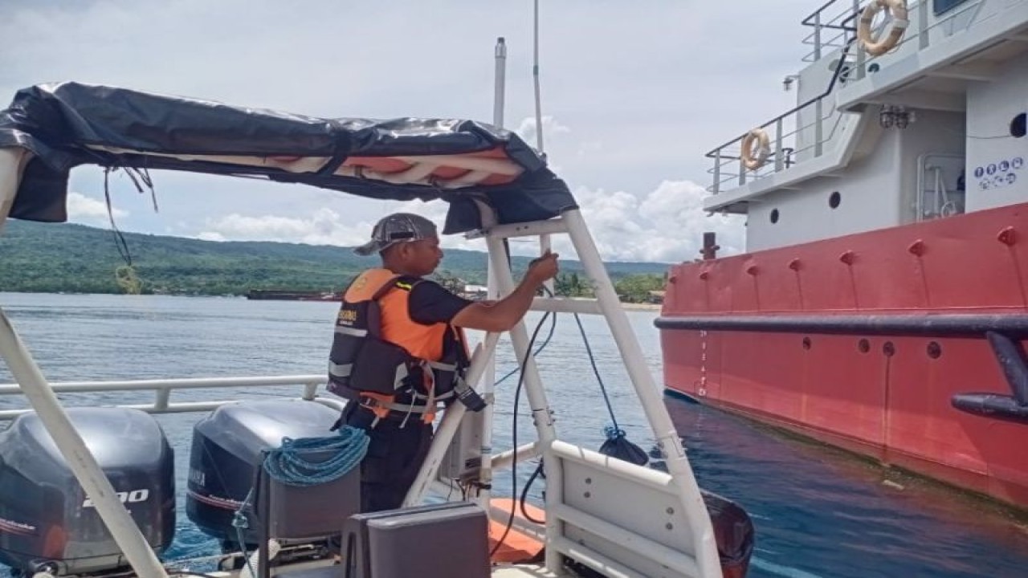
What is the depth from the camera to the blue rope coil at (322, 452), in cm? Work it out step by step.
Edge pixels: (261, 465), (370, 441)
Real size across the view ≈ 33.5 cm
Apparent size = √((370 - 261)² + (465 - 441)²) = 112 px
Focal length ≈ 870 px
Depth = focal length × real size / apparent size = 870 × 33.5 / 112 = 260.2 cm
